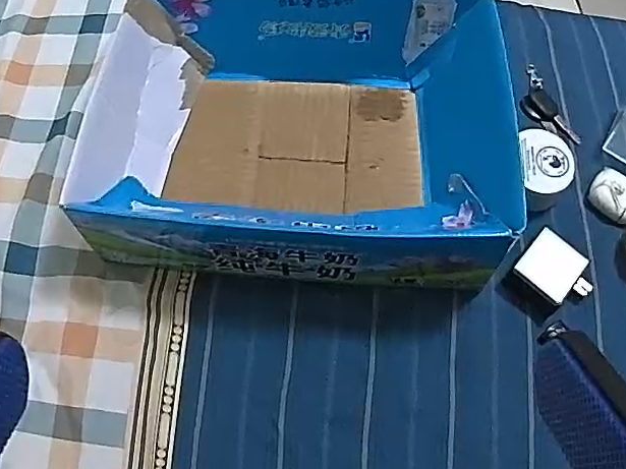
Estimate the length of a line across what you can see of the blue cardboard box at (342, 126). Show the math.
True size ≈ 34.2 cm
Edge pixels: (87, 107), (516, 139)
Apparent size = √((516 - 87)² + (139 - 107)²) = 430 px
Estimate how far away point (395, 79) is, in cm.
60.5
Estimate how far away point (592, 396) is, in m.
0.092
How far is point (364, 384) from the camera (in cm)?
46.6
